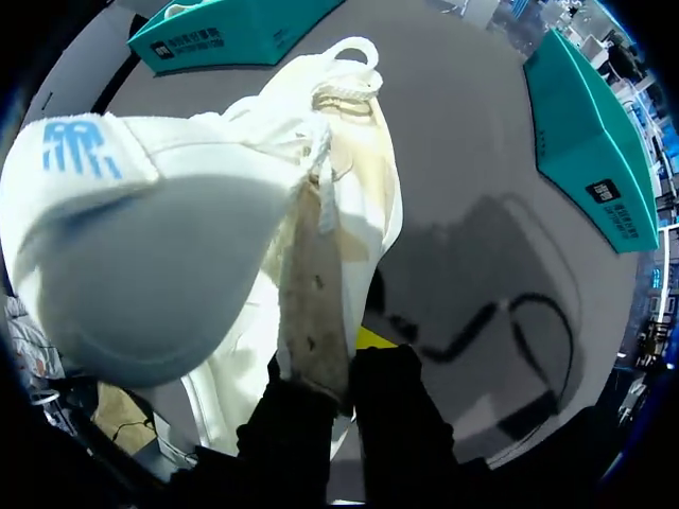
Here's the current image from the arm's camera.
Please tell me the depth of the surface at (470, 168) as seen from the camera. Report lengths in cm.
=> 22.2
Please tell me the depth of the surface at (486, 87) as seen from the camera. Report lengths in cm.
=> 23.2
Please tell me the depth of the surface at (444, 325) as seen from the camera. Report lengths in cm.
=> 20.9
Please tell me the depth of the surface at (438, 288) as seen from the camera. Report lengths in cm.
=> 21.3
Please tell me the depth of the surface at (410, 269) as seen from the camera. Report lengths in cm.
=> 21.5
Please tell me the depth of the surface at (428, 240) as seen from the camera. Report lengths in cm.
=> 21.7
